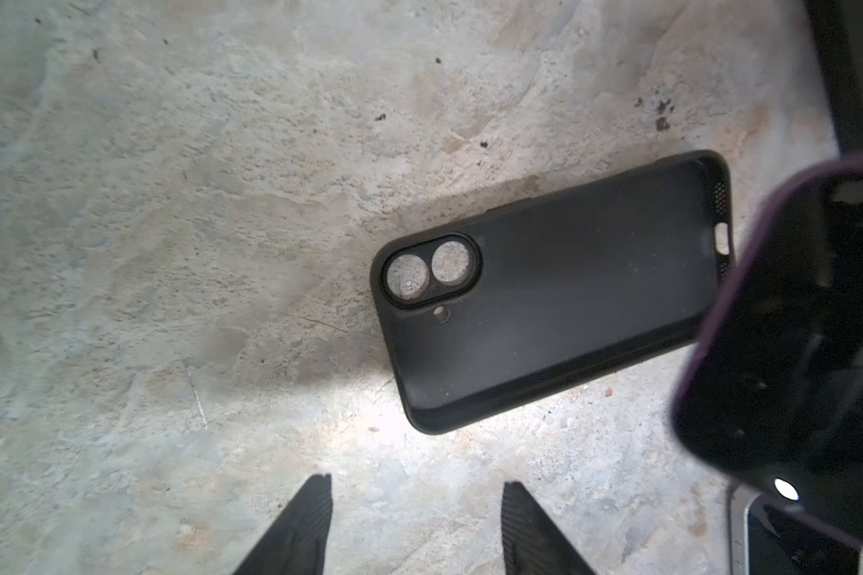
Question: How much should the hand move in the plane perpendicular to the gripper's axis to point right at the black phone case seen at (x=587, y=290) (centimetres)? Round it. Spell it out.
Answer: Right eight centimetres / up two centimetres

Question: If the gripper moves 4 centimetres in the direction it points, is it still short of the black phone case seen at (x=587, y=290), or not?
Answer: Yes

Question: Relative to where the hand is now, is the purple phone left or right?
Answer: Right

